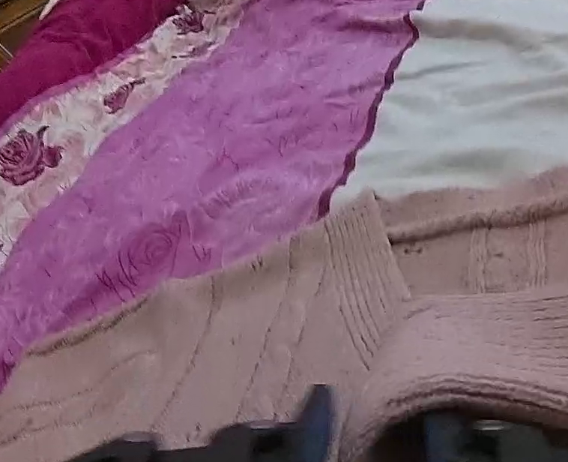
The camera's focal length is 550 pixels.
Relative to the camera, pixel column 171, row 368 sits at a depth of 27.4 cm.
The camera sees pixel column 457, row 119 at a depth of 34.2 cm.
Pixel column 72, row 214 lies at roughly 55.0 cm from the camera.
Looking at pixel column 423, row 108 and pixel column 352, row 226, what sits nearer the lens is pixel column 352, row 226.
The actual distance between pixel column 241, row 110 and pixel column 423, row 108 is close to 23.1 cm.
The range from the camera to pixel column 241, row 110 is 55.8 cm.
